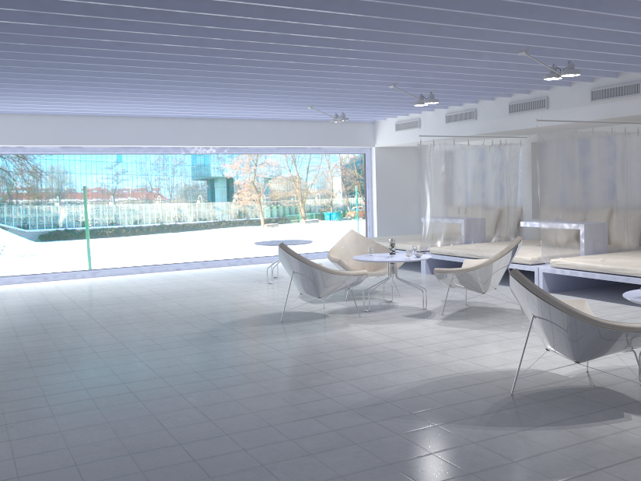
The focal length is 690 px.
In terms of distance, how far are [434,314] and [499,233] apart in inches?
161

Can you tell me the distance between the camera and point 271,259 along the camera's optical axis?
11974 millimetres

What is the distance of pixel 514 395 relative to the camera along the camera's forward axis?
4.14 m

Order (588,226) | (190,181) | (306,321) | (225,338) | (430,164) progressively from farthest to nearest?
(190,181), (430,164), (588,226), (306,321), (225,338)

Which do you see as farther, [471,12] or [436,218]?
[436,218]

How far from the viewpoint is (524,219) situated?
10.8m

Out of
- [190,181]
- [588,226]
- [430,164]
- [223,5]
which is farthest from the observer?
[190,181]

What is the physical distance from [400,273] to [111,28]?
6.08 meters

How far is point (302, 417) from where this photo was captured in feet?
12.7

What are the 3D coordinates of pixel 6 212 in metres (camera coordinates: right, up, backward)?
(-5.21, 0.47, -11.46)

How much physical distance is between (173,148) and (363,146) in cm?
350

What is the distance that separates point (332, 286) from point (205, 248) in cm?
691

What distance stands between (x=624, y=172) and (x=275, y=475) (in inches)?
274

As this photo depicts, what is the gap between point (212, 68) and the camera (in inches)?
267

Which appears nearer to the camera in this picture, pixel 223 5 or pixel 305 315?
pixel 223 5

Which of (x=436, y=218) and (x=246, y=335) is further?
(x=436, y=218)

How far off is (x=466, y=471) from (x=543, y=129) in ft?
24.3

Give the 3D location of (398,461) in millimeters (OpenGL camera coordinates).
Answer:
(360, -1020, -3203)

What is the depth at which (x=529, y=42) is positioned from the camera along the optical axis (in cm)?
592

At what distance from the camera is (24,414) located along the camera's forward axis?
4.06 m

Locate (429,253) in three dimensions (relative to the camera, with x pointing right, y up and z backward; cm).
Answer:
(155, -18, -985)

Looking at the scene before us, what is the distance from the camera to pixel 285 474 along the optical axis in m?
3.10

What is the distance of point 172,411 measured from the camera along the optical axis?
4034 mm
